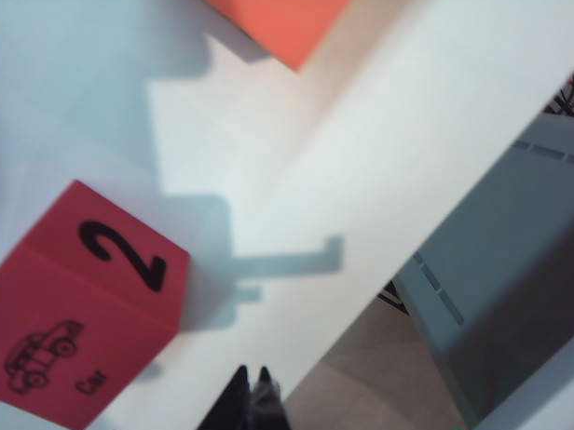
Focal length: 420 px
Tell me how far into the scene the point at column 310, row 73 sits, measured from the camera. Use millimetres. It's 151 millimetres away.
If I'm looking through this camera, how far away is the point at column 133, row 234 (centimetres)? About 15.3 centimetres.
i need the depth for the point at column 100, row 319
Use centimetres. Approximately 12.3 centimetres.
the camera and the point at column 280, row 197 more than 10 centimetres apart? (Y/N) Y
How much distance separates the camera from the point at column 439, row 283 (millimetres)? Roughly 544 millimetres.
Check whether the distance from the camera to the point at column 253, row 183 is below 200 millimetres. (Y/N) Y
